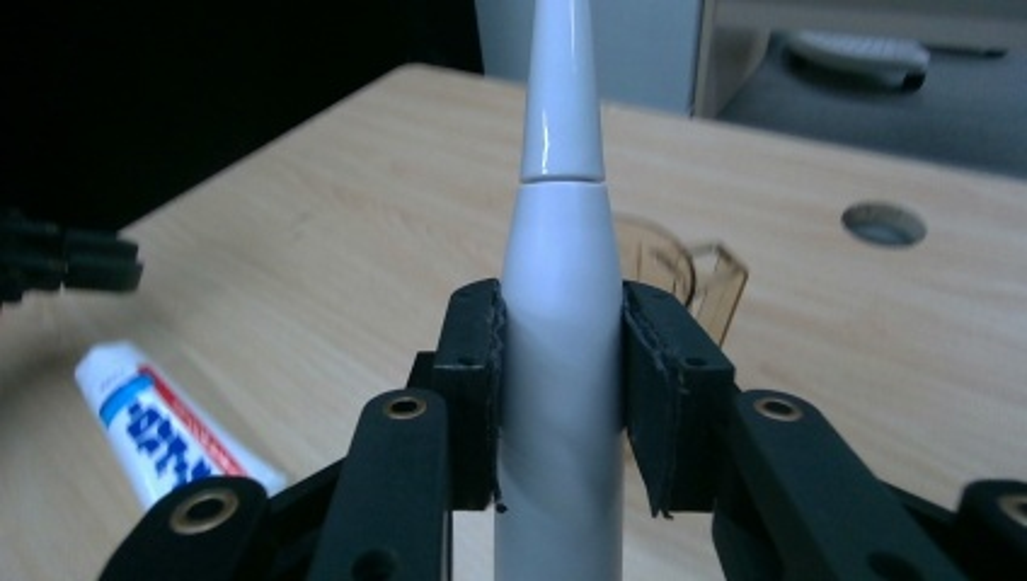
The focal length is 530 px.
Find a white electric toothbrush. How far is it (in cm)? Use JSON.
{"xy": [560, 466], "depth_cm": 8.8}
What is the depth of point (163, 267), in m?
0.435
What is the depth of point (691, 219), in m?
0.383
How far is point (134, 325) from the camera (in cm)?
38.7
